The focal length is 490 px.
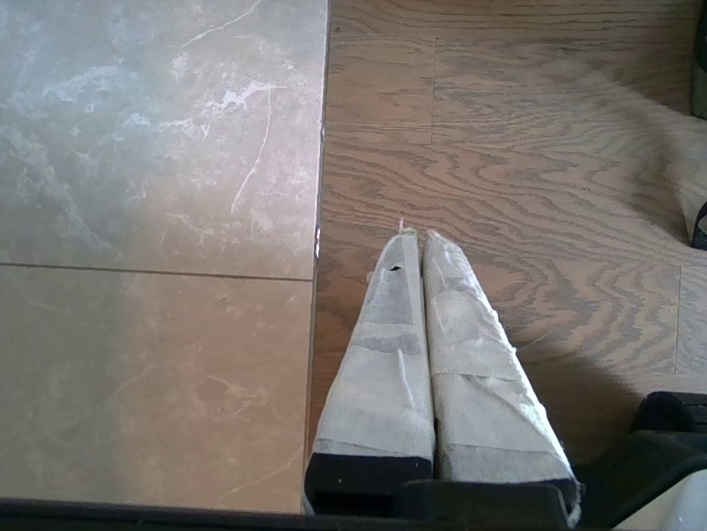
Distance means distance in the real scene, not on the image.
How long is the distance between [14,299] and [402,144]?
1.654 feet

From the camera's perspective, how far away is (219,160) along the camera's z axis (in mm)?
590

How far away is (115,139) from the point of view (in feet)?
1.957

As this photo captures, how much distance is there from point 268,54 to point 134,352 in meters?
0.390

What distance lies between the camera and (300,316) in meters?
0.580

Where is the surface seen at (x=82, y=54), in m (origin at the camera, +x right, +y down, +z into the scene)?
(-0.326, -0.255, 0.602)

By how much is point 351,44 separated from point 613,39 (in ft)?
1.030

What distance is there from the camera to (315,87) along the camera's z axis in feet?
1.928

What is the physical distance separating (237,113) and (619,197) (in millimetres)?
469

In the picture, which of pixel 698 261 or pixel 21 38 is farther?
pixel 21 38

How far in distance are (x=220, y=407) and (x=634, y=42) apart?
25.95 inches

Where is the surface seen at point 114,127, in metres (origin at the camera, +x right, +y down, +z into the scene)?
(-0.286, -0.166, 0.597)

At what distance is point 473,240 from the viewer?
1.890ft

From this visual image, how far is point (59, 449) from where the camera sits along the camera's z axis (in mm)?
597

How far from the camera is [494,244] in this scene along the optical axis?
0.575 m

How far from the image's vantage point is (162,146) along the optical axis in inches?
23.36

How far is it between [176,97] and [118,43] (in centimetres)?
9.8

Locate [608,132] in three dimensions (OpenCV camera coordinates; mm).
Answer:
(306, -159, 569)

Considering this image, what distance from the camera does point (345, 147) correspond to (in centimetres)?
58.5
